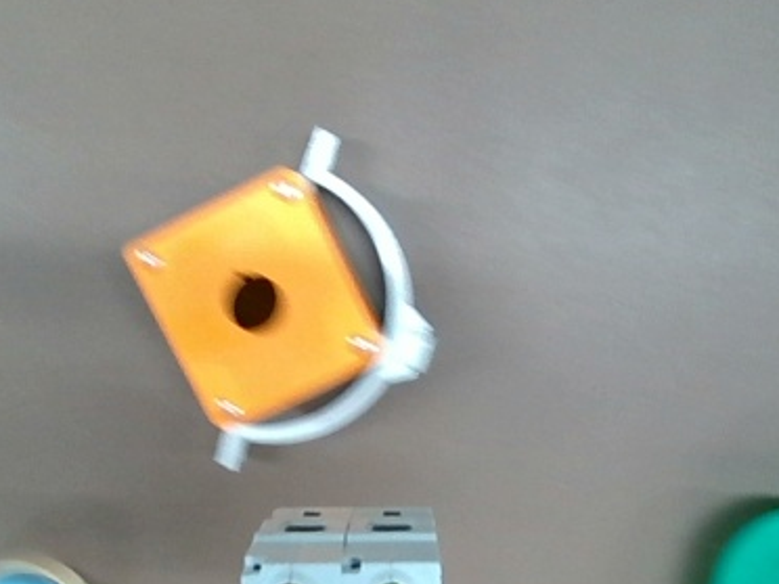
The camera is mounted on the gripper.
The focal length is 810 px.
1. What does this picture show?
It shows a slightly blurry view from above of a square orange item and a curved white part on a grey-brown surface, with a gripper at the bottom edge.
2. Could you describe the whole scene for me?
An orange, square-shaped object with a dark round hole in its middle sits on a plain grey-brown surface, with a curved white piece hugging one side of it. The pale gripper shows at the bottom edge. A green object is partly visible in the lower right corner, and something round with a pale rim and a blue inside peeks in at the lower left.
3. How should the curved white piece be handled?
Grip it gently, since its thin arc might bend or snap.
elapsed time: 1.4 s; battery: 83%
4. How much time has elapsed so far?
1.4 seconds
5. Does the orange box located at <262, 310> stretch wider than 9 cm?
No.
